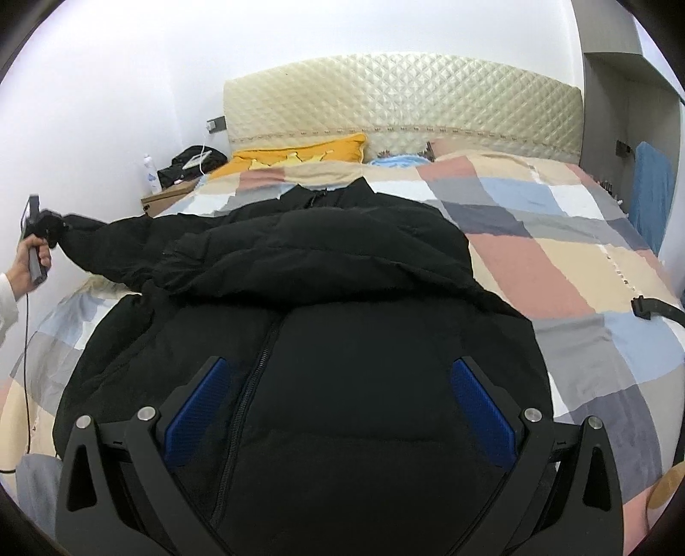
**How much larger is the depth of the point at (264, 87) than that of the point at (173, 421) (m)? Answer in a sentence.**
Along the optical axis, the point at (264, 87) is offset behind the point at (173, 421) by 0.860 m.

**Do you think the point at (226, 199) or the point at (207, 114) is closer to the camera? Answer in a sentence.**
In the comparison between the point at (226, 199) and the point at (207, 114), the closer to the camera is the point at (226, 199).

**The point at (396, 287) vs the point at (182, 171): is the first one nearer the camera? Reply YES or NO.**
YES

